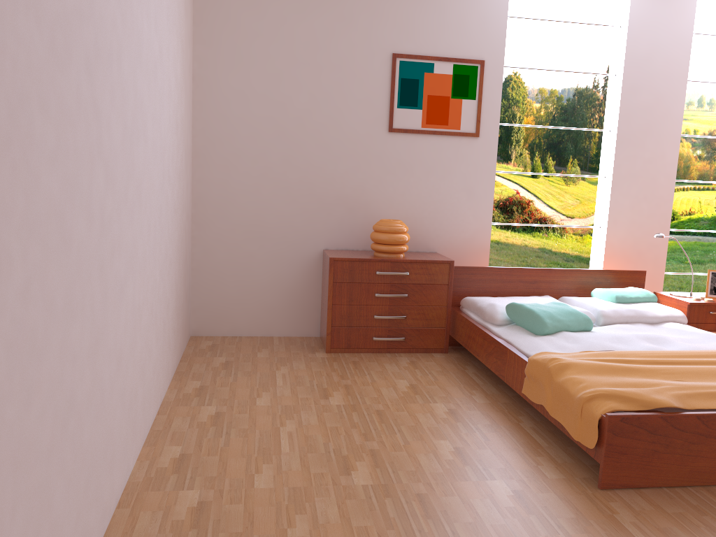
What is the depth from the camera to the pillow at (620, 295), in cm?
414.9
